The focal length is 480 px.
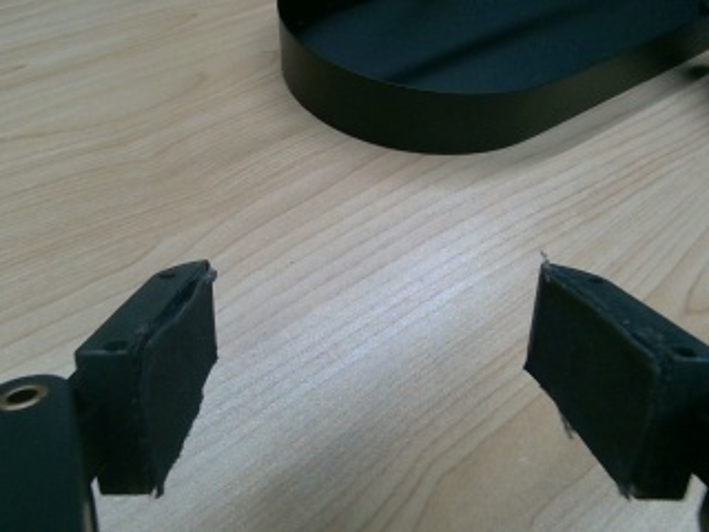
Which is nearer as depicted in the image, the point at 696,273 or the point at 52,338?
the point at 52,338

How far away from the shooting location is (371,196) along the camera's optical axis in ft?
0.641

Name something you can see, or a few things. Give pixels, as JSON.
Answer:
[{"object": "tray", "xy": [479, 83]}]

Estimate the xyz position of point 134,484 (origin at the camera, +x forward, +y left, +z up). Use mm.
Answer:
(70, 33, -33)

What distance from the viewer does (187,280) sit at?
89 millimetres

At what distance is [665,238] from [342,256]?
0.125m

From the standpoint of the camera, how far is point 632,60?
9.09 inches

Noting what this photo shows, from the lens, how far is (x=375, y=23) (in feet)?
0.898

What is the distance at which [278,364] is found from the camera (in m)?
0.149

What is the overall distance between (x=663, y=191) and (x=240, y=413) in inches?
7.49

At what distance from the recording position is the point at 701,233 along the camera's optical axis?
0.193 m

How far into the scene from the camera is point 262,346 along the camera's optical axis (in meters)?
0.152

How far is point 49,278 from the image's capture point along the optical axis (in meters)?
0.163

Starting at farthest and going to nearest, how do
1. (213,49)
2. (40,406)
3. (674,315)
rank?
(213,49)
(674,315)
(40,406)

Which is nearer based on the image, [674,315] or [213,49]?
[674,315]

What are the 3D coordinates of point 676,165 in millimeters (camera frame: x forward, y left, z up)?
(217, -141, 44)

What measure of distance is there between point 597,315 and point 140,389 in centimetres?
7.2

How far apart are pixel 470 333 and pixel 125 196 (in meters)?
0.142
